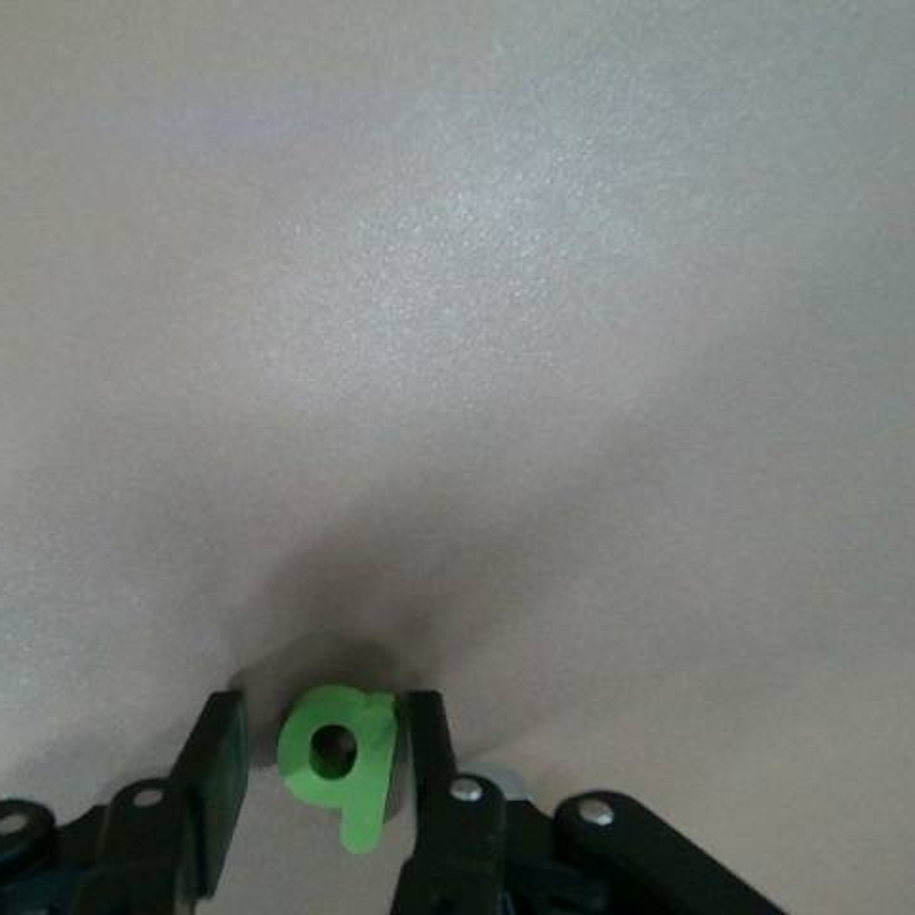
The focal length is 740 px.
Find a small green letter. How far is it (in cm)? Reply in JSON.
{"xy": [338, 734], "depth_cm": 16.0}
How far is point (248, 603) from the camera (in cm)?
15.8
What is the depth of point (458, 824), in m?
0.107
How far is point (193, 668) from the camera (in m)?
0.159
